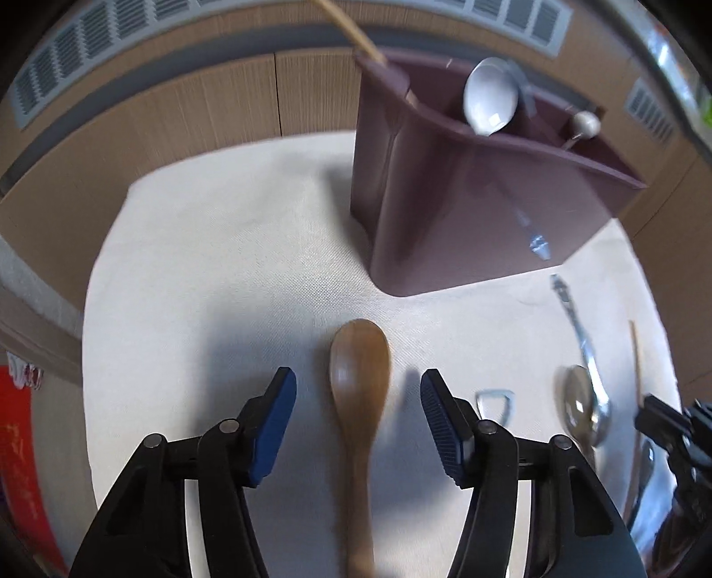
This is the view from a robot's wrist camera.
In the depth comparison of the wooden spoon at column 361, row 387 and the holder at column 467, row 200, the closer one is the holder.
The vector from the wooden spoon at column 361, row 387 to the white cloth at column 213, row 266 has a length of 11 centimetres.
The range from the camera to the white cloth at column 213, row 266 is 15 centimetres.
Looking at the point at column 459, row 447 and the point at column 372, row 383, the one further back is the point at column 372, row 383.
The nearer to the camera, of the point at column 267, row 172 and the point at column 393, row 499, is the point at column 393, row 499.
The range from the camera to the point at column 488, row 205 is 9 centimetres.
